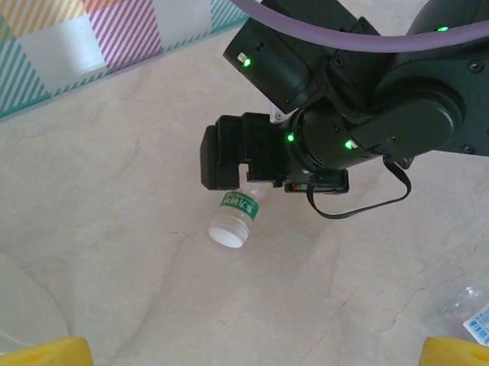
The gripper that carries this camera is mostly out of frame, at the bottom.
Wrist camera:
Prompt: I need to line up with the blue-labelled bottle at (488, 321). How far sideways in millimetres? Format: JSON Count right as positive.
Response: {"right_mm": 216}

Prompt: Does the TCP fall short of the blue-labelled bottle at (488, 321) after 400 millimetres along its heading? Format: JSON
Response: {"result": false}

